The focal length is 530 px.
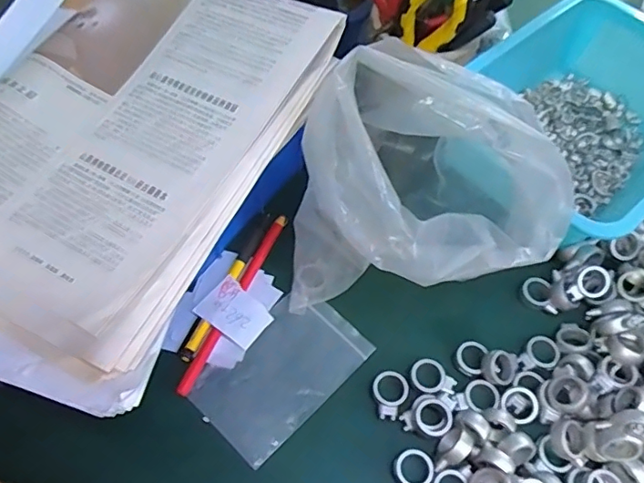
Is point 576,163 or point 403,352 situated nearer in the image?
point 403,352

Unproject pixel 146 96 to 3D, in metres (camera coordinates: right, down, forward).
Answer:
(-0.121, -0.099, 0.370)

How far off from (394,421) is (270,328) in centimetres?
11.6

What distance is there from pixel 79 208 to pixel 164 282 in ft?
0.283

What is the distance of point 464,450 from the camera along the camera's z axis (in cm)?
34.2

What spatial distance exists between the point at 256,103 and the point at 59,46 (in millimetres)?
172

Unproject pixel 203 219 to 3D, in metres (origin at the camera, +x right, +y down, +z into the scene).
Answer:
(-0.070, -0.013, 0.316)

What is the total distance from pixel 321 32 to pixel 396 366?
0.811ft

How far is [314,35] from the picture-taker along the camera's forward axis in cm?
36.2

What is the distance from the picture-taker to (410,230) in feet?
0.964

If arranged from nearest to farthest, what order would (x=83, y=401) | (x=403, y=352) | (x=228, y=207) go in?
(x=83, y=401)
(x=228, y=207)
(x=403, y=352)

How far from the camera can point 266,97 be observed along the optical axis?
0.351 m

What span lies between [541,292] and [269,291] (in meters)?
0.225

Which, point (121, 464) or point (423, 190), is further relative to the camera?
point (423, 190)

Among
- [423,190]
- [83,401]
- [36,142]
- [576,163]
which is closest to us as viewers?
[83,401]

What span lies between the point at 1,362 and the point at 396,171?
319 mm

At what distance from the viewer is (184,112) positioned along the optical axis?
0.358 metres

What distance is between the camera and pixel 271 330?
0.405 meters

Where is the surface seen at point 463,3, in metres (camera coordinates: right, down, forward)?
(0.104, -0.173, 0.392)

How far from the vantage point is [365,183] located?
0.309 meters

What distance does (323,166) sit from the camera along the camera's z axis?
32.7 centimetres

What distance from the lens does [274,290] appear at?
1.386 ft

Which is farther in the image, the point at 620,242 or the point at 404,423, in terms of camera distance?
the point at 620,242
